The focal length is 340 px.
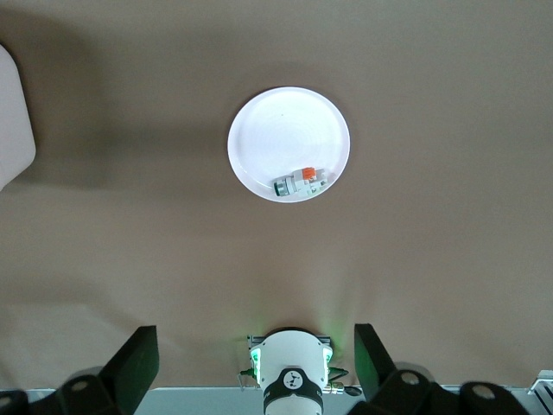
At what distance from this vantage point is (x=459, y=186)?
559mm

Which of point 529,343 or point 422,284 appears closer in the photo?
point 422,284

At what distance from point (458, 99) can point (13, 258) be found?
2.721 feet

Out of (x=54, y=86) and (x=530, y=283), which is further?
(x=530, y=283)

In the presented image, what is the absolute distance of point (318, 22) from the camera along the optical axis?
1.422ft

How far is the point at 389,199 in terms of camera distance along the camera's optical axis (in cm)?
57.2

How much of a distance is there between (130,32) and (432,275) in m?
0.662

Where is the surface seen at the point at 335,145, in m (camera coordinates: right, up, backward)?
(0.089, 0.097, -0.516)

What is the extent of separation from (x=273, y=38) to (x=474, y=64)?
0.922 feet

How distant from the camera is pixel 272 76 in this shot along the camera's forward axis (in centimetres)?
46.9

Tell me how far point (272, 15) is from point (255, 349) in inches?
25.97

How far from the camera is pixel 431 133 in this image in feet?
1.678

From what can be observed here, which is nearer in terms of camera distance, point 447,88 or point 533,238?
point 447,88

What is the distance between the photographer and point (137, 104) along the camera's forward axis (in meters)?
0.489

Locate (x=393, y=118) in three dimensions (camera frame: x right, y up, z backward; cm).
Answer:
(17.3, 13.6, -50.0)

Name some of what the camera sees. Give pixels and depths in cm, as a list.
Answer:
- plate (289,129): 50.6 cm

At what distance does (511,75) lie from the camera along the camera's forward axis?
0.467m

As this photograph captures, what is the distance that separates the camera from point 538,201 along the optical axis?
57.4 centimetres
